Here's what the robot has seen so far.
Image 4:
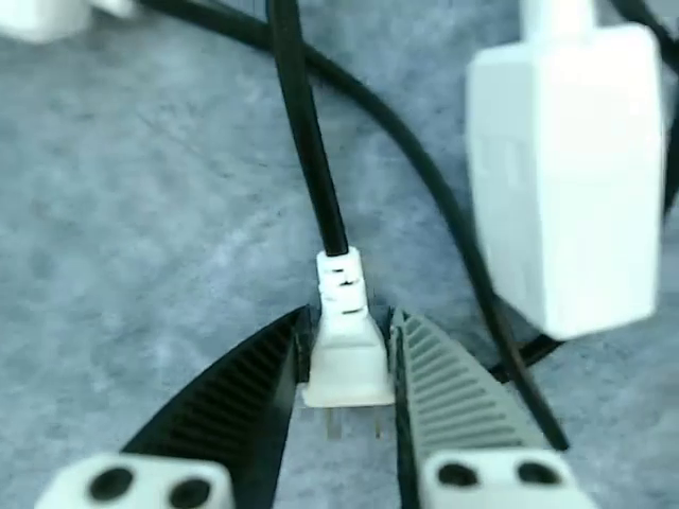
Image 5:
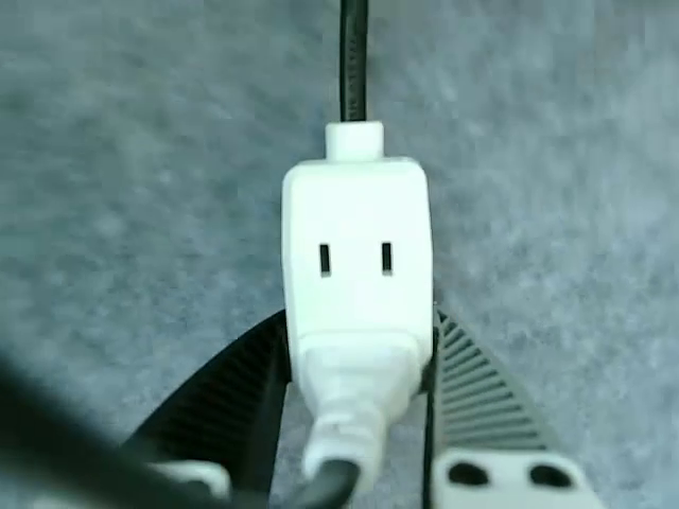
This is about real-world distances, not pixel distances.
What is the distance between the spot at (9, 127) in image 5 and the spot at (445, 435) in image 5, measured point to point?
That's roughly 12.6 centimetres.
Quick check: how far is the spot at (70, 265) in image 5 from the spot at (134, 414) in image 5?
About 5.1 centimetres.
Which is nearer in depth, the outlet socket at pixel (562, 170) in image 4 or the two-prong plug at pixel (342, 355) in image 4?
That would be the outlet socket.
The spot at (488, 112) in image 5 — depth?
Somewhere near 11.3 centimetres.
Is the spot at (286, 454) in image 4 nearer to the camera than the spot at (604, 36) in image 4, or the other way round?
The spot at (604, 36) in image 4, it seems.
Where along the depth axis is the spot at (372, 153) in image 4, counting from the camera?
About 11.6 centimetres from the camera.
